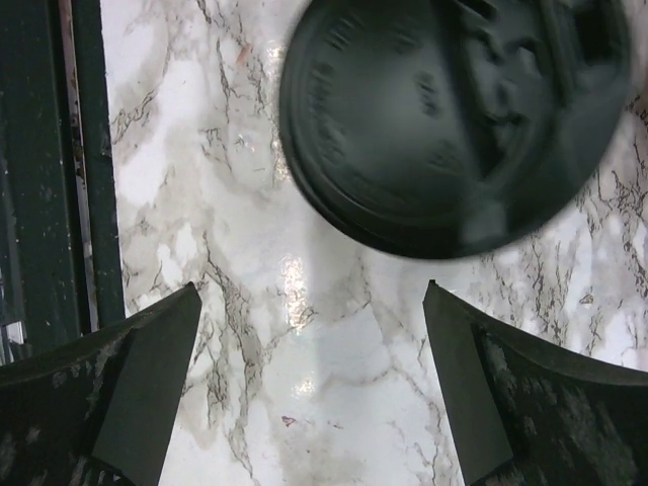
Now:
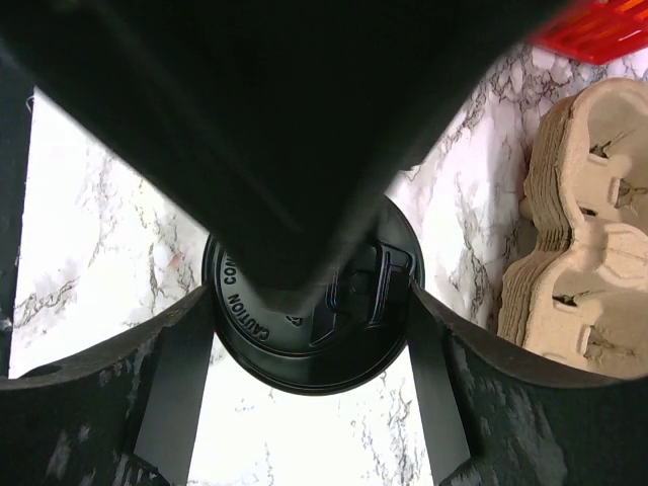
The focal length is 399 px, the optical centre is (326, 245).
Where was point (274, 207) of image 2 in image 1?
moved
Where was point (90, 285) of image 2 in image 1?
[167, 93]
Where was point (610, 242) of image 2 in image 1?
out of view
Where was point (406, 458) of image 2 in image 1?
[544, 279]
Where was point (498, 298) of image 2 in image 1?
out of view
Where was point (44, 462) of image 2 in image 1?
on the gripper
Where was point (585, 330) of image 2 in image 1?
out of view
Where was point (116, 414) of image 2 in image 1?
on the gripper
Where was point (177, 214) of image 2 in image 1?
[240, 0]
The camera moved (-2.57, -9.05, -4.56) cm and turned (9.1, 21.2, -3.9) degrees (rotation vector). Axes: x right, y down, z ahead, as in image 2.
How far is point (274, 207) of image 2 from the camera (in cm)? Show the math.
Same point in image 1: it moved, so can't triangulate
Depth ≈ 6.7 cm
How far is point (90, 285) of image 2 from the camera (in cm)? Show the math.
Same point in image 1: (167, 93)
Lens distortion: small
Corrected for the turn = (167, 93) rotated by (-9.1, -21.2, 3.9) degrees = (-16, 117)
Disparity in y = 117 - 285 = -168 px
Pixels from centre = 117 - 245 = -128 px
Depth = (focal length × move down - pixels from centre × move ahead) / disparity = (399 × (-9.05) - (-128) × (-4.56)) / (-168) = (-3610.95 - 583.68) / (-168) = -4194.63 / (-168) = 25.0 cm
